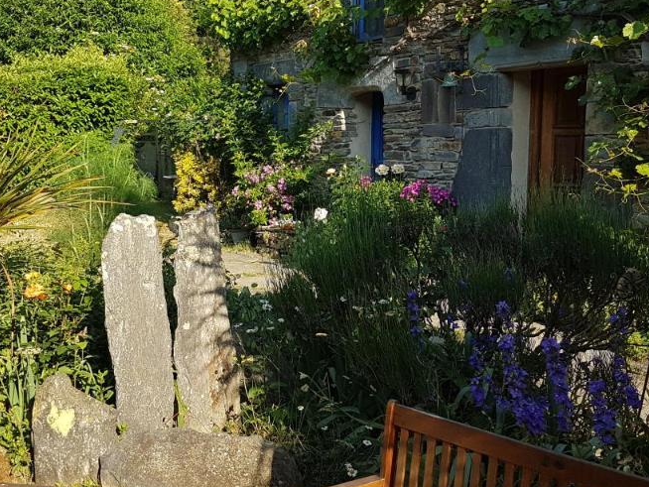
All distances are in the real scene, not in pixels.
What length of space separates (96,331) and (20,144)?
1.15 meters

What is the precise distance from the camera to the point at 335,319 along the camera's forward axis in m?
4.34

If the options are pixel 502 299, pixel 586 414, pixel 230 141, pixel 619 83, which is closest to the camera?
pixel 586 414

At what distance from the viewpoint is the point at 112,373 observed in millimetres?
4179

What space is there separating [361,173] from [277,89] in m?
2.40

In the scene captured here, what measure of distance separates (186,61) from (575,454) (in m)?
16.8

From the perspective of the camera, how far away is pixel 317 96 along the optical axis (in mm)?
10023

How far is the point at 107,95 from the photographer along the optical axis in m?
13.2

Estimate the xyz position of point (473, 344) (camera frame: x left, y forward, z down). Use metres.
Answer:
(-0.69, 3.67, 0.47)

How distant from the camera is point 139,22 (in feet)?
63.7

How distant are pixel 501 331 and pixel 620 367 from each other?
1.95 feet

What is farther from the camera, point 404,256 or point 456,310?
point 404,256

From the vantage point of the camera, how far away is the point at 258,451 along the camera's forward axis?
3.51 metres

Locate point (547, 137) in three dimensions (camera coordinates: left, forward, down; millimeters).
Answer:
(-2142, 7577, -1041)

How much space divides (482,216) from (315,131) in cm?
479

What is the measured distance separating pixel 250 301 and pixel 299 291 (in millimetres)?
417

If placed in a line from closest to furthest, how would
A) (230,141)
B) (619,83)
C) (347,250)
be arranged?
(347,250) < (619,83) < (230,141)

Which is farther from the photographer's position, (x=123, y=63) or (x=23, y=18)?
(x=23, y=18)

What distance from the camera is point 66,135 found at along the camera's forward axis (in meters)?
12.5

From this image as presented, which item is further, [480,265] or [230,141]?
[230,141]

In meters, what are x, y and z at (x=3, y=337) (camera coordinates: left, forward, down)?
(1.76, 4.07, 0.52)

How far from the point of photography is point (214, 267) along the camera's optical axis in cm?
407

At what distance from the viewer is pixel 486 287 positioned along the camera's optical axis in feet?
13.2
